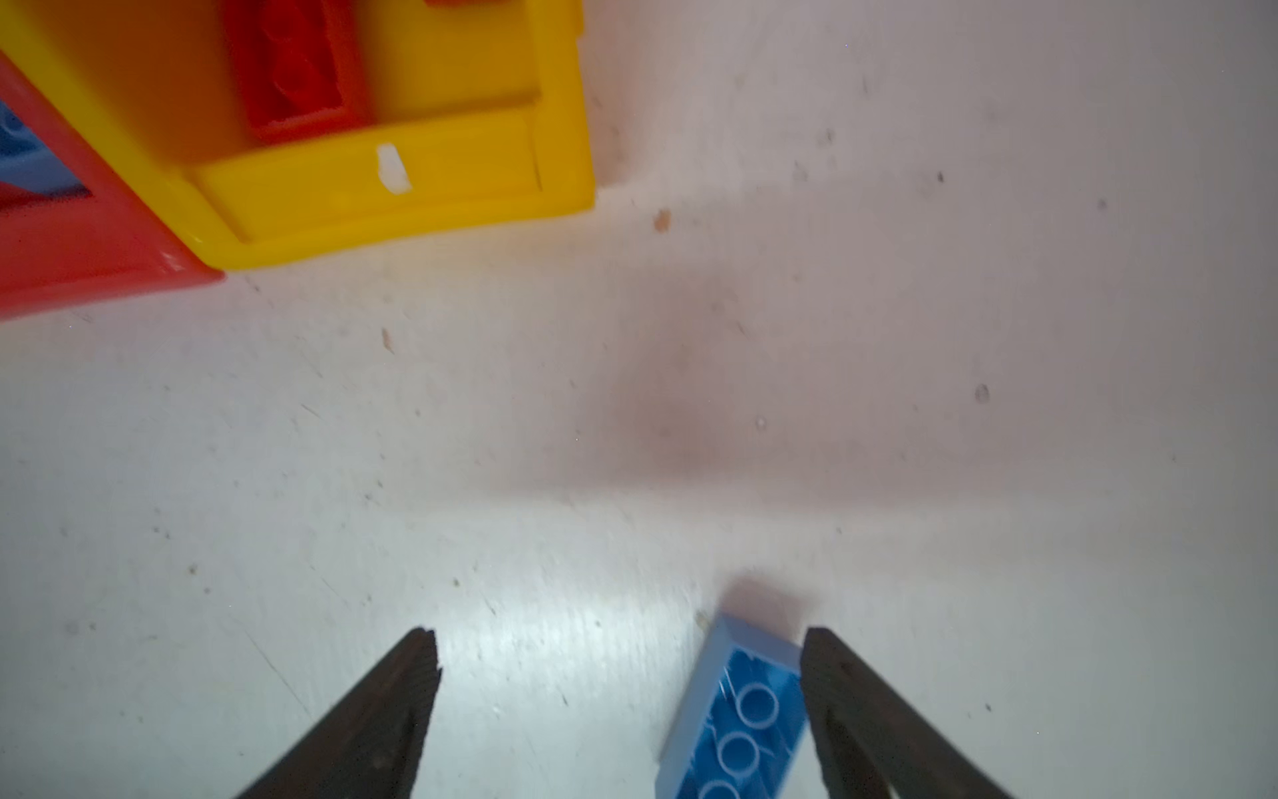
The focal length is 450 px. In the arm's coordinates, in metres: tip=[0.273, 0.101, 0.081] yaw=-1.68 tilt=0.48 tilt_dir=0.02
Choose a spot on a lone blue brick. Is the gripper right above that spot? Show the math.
Lone blue brick: at (740, 714)
Where the gripper would land: (623, 546)
Error right in the image: about 0.038 m
Error up in the image: about -0.043 m
Image right, in the arm's axes = (cos(yaw), sin(yaw)) = (cos(-1.68), sin(-1.68)) = (-0.109, -0.994)
Image up, in the arm's axes = (-sin(yaw), cos(yaw)) = (0.994, -0.109)
Move = error right * image right + error up * image up = 0.038 * (-0.109, -0.994) + (-0.043) * (0.994, -0.109) = (-0.047, -0.033) m
New position = tip + move = (0.273, 0.101) + (-0.047, -0.033) = (0.226, 0.068) m
Distance to move = sqrt((-0.047)^2 + (-0.033)^2) = 0.057 m
Lined up (within 0.02 m)? 0.057 >= 0.02, so no
